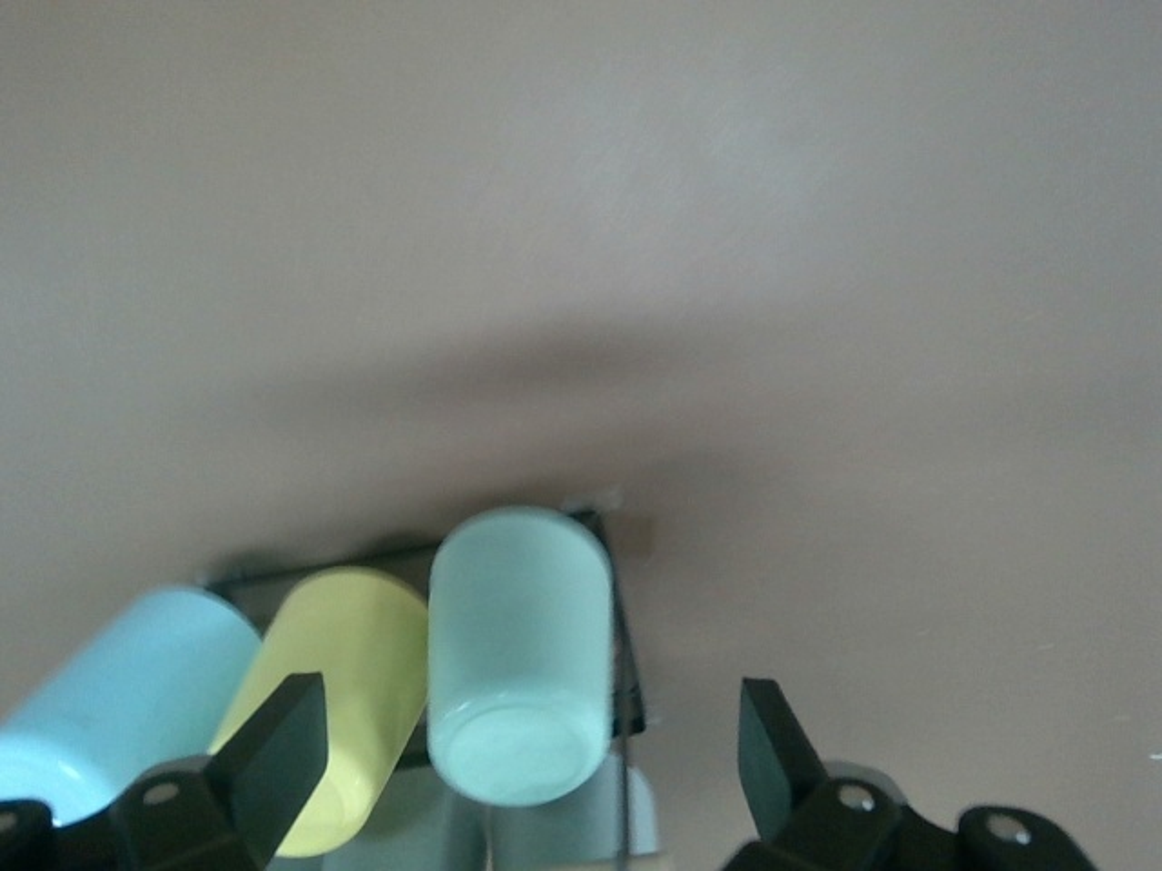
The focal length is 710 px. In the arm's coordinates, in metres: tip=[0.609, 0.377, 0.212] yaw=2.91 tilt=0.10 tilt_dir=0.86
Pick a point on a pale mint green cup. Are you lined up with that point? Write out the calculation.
Pale mint green cup: pixel (521, 579)
Going straight down, the gripper lands at: (566, 541)
Gap right in the image ~ -0.015 m
Gap up in the image ~ -0.007 m
Image right, in the arm's axes = (cos(yaw), sin(yaw)) = (cos(2.91), sin(2.91)) = (-0.973, 0.230)
Image up, in the arm's axes = (-sin(yaw), cos(yaw)) = (-0.230, -0.973)
Move = gap right * image right + gap up * image up = -0.015 * (-0.973, 0.230) + (-0.007) * (-0.230, -0.973) = (0.016, 0.003) m
Target = tip + move = (0.609, 0.377) + (0.016, 0.003) = (0.625, 0.380) m
Distance to move = sqrt(0.016**2 + 0.003**2) = 0.016 m
Lined up (within 0.02 m)? 0.016 < 0.02, so yes
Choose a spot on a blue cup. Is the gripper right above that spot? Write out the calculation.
Blue cup: pixel (138, 699)
Going straight down, the gripper lands at: (566, 541)
Gap right in the image ~ -0.160 m
Gap up in the image ~ -0.055 m
Image right, in the arm's axes = (cos(yaw), sin(yaw)) = (cos(2.91), sin(2.91)) = (-0.973, 0.230)
Image up, in the arm's axes = (-sin(yaw), cos(yaw)) = (-0.230, -0.973)
Move = gap right * image right + gap up * image up = -0.160 * (-0.973, 0.230) + (-0.055) * (-0.230, -0.973) = (0.168, 0.017) m
Target = tip + move = (0.609, 0.377) + (0.168, 0.017) = (0.777, 0.394) m
Distance to move = sqrt(0.168**2 + 0.017**2) = 0.169 m
Lined up (within 0.02 m)? 0.169 >= 0.02, so no
